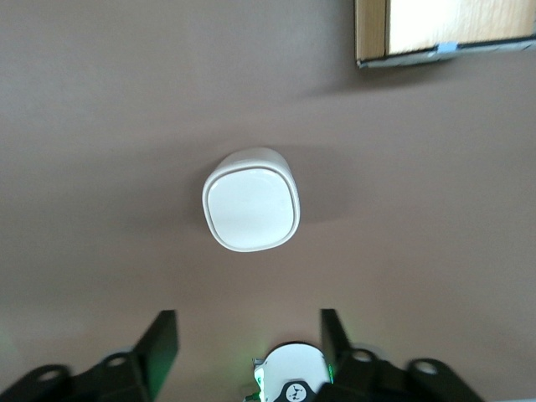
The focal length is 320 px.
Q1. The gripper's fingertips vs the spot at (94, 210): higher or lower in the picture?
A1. lower

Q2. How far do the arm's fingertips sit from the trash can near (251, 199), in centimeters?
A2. ~29.9 cm

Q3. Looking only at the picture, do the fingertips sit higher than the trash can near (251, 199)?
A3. no

